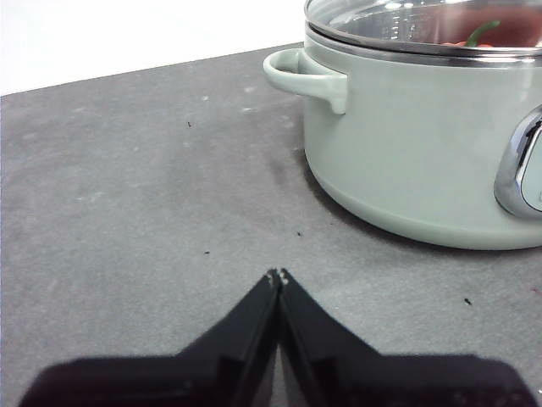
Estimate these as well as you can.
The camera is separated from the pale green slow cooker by 20.8 cm.
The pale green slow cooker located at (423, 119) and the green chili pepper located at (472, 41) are 18.5 cm apart.
